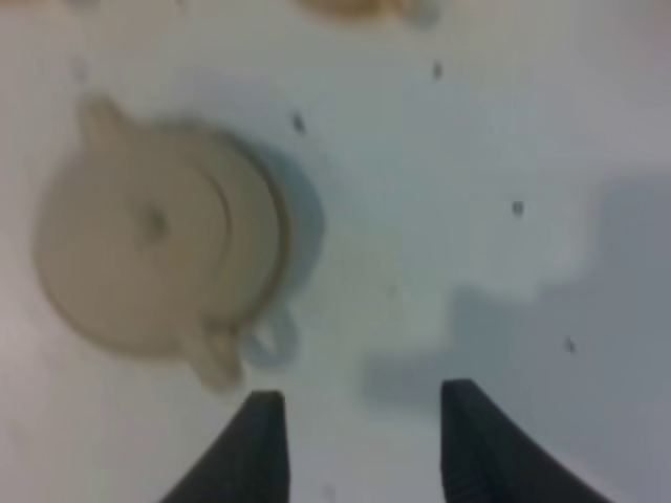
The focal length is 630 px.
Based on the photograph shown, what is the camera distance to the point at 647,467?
29.4 centimetres

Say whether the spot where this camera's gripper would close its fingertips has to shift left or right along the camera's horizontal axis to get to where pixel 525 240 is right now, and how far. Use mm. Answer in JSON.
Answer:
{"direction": "right", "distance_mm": 87}

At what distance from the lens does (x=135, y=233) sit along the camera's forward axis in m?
0.26

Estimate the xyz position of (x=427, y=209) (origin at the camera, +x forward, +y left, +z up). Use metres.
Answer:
(0.297, -0.044, 0.022)

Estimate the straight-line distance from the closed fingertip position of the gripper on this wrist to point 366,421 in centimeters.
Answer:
16.8

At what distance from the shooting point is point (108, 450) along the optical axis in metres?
0.28

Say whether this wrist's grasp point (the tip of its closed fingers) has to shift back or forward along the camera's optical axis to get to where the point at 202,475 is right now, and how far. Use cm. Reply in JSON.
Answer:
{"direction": "back", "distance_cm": 3.2}

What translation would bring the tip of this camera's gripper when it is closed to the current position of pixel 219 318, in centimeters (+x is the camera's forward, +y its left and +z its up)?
(15.1, 5.3, 0.4)

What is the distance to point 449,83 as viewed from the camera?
29.6 cm

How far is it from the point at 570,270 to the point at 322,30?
0.16 metres

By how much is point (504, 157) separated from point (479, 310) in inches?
2.87

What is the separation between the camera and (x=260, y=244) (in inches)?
10.71

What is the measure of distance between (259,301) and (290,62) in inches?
4.36

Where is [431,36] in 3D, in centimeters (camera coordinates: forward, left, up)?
(29.6, -4.6, 10.2)

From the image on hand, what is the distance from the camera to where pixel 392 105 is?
0.29m

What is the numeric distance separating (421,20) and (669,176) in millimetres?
144

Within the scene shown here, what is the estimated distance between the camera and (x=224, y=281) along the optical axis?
267 millimetres

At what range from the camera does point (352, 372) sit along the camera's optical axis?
0.929ft

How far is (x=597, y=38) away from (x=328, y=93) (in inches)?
5.34

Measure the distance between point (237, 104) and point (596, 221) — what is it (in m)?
0.18

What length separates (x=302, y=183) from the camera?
28.8cm

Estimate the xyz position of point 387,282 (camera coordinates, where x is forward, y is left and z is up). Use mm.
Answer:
(292, -25, -12)
